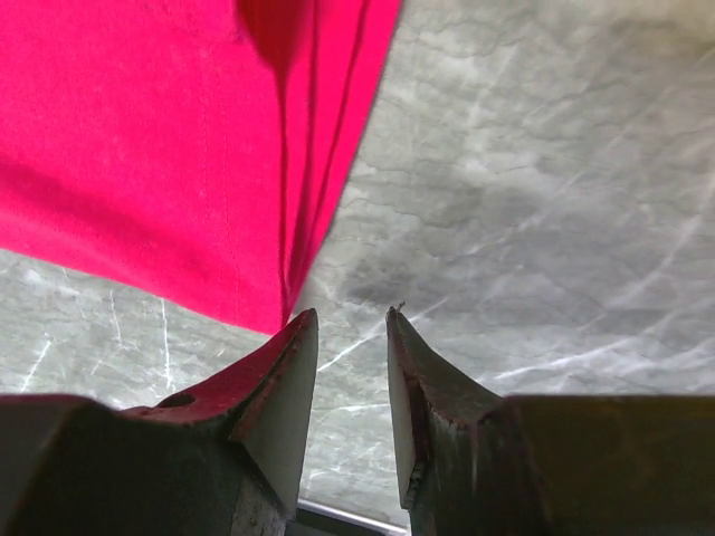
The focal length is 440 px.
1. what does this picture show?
a bright pinkish-red piece of fabric lies on a grey marbled surface, with two dark gripper fingers in front of it.
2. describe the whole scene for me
a bright pinkish-red cloth with a few folds lies at the upper left on a grey surface with pale, marble-like veins. two dark gripper fingers come in from the bottom, with a gap between their tips near a corner of the cloth.
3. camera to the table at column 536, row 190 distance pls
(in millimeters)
129 millimetres.
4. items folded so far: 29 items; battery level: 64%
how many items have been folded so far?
29 items
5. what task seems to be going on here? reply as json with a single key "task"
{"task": "handling or folding a piece of cloth"}
